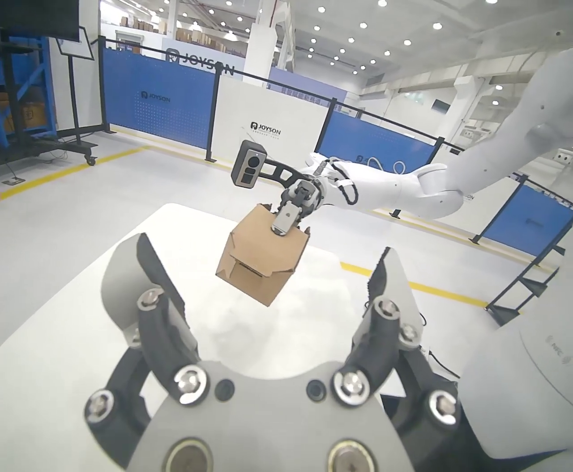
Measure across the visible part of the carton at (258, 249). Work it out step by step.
Actual span ≈ 8.2 cm
Edge pixels: (230, 232), (293, 272)
Span in pixels = √((293 − 230)² + (272 − 232)²) = 75 px
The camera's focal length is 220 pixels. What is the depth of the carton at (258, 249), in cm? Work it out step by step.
Depth = focal length × actual span / span in pixels = 220 × 8.2 / 75 = 24.1 cm
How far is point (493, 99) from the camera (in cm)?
384.6
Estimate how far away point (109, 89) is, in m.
2.66
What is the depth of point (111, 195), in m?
1.71
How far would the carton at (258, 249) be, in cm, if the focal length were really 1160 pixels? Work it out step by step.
Depth = focal length × actual span / span in pixels = 1160 × 8.2 / 75 = 126.8 cm
